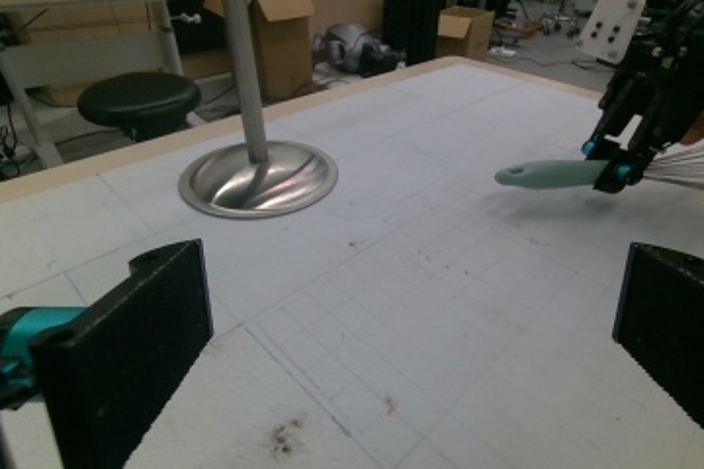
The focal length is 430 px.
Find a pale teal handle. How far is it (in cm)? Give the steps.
Pixel: (538, 174)
Edges: (495, 174), (599, 174)
Apparent size = 599 - 495 = 104 px
True size ≈ 8.8 cm
Distance from the camera = focal length × true size / apparent size = 430 × 8.8 / 104 = 36.4 cm
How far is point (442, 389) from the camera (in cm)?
23.4
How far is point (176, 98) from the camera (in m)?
1.138
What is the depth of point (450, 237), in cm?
34.4
